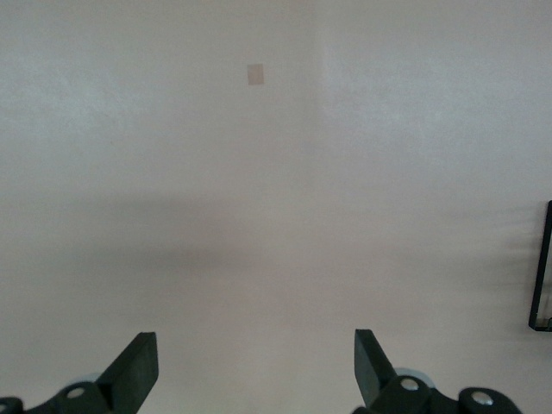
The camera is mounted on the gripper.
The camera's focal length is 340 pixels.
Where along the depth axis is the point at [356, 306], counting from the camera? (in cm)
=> 57.9 centimeters
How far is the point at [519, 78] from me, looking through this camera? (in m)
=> 0.504 meters
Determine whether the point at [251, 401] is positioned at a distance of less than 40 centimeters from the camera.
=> No
